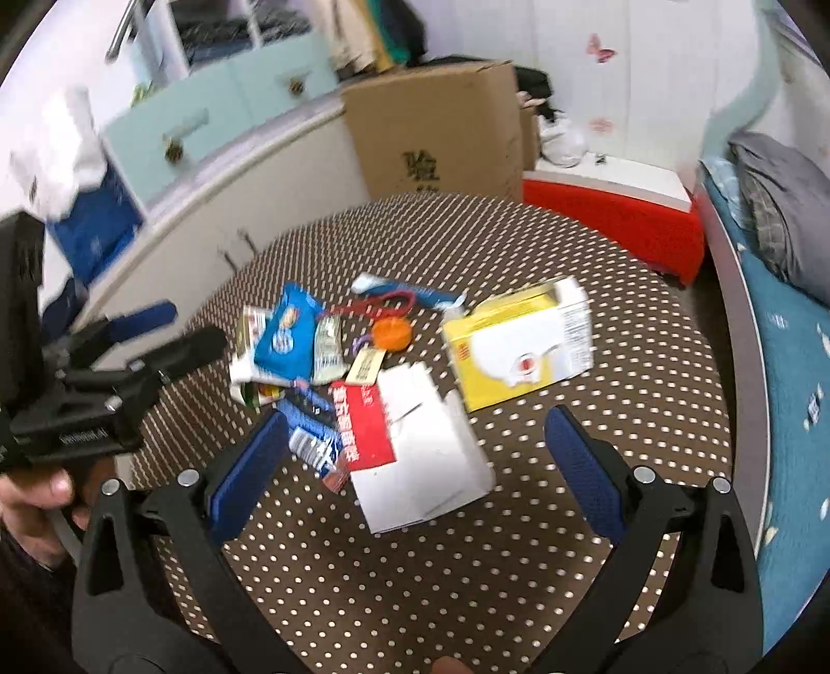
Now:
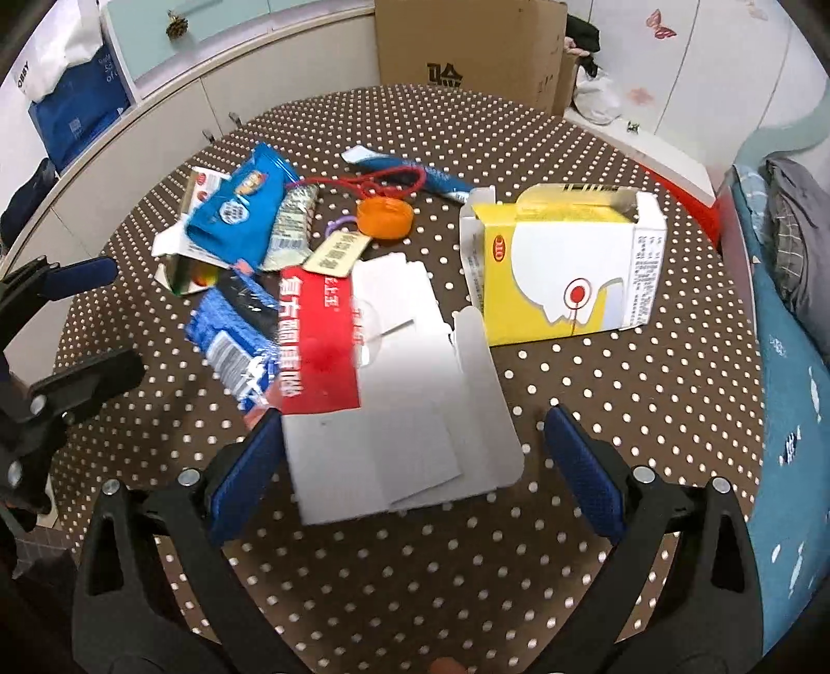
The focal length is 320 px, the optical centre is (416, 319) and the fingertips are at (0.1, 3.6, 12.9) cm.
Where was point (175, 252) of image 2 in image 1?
[249, 379]
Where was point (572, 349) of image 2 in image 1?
[533, 400]
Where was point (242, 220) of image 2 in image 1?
[290, 348]
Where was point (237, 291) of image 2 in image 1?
[302, 400]
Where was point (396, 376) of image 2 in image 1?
[415, 439]
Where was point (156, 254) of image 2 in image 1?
[234, 380]
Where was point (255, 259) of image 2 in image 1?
[308, 376]
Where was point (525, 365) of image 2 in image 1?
[500, 418]
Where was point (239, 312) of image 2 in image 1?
[307, 414]
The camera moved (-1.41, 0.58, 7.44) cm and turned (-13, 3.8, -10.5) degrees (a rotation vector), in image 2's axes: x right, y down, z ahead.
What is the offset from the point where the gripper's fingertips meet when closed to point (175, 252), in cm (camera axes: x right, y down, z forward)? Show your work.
Match in image 1: (249, 379)
Lens distortion: too large to triangulate
Estimated depth ≈ 12.2 cm
Right of the camera ≈ -11.9 cm
Down from the camera ≈ -3.3 cm
Offset = (right, down, depth) - fingertips = (-11.9, -3.3, 12.2) - (0.1, 3.6, 12.9) = (-12.0, -6.9, -0.7) cm
Between the fingers? no
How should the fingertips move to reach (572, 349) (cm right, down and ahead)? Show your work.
Match in image 1: (533, 400)
Lens distortion: small
Corrected for the turn = (533, 400) rotated by (13, -3.8, 10.5) degrees = (497, 342)
Parallax in x = 497 - 572 = -75 px
Pixels from centre = 497 - 416 = 81 px
Depth = (focal length × move right - pixels from centre × move ahead) / parallax = (320 × (-1.41) - 81 × 7.44) / (-75) = (-451.2 - 602.64) / (-75) = -1053.84 / (-75) = 14.1 cm
Right of the camera ≈ 7.6 cm
Down from the camera ≈ 1.4 cm
Offset = (right, down, depth) - fingertips = (7.6, 1.4, 14.1) - (0.1, 3.6, 12.9) = (7.5, -2.2, 1.2) cm
Between the fingers? no
